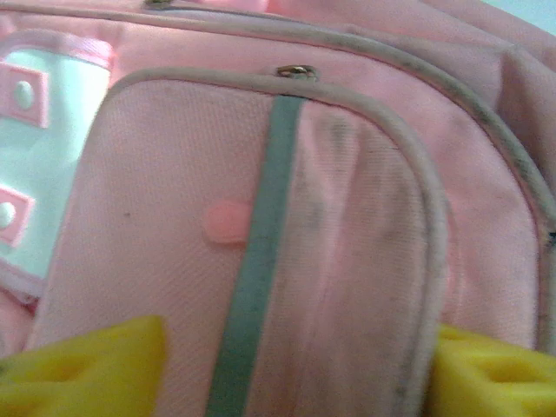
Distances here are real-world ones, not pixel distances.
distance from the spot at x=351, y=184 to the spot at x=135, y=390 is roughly 71 millimeters
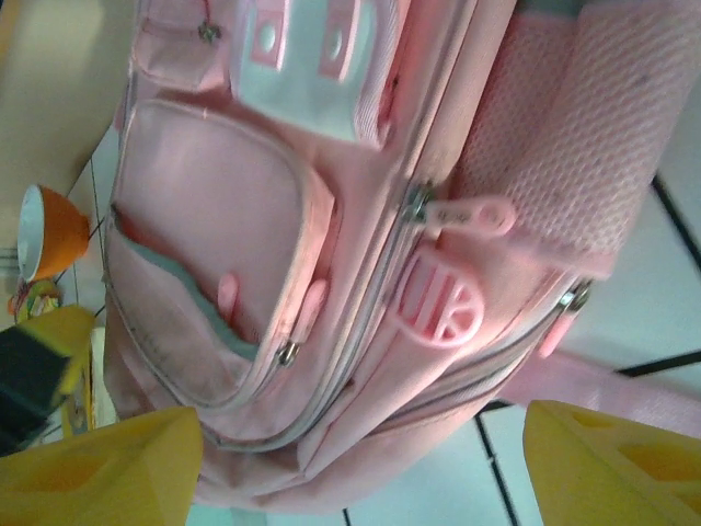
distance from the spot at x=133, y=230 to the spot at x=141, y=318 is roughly 64 millimeters
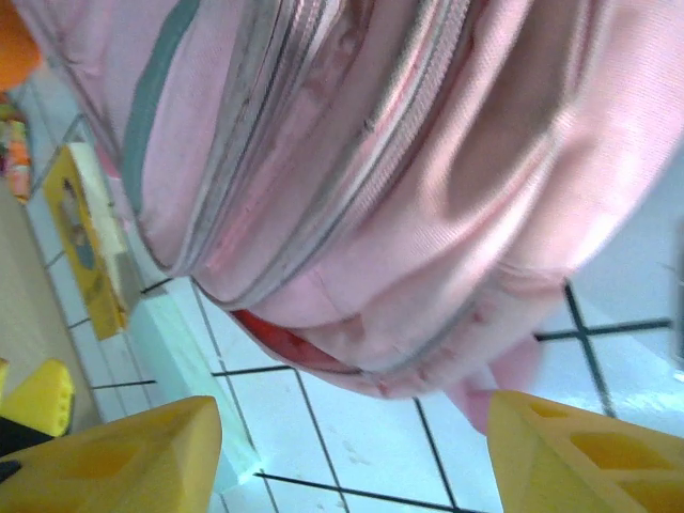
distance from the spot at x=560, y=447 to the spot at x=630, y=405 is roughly 146 millimeters
